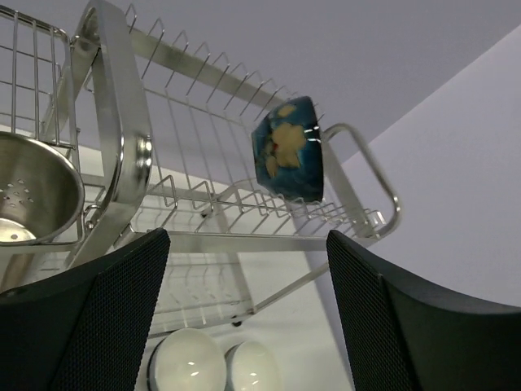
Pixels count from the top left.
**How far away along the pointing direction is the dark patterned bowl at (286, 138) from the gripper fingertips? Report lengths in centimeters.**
18.2

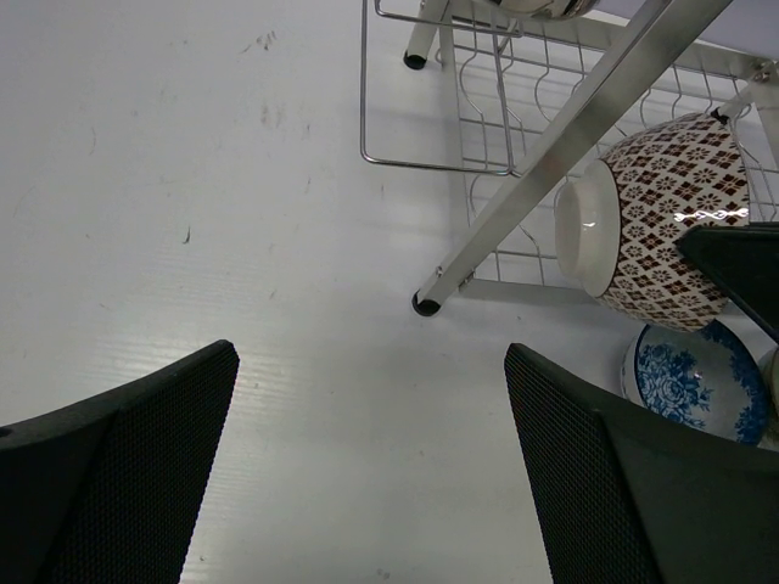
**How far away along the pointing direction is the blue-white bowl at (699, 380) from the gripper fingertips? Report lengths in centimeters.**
12.2

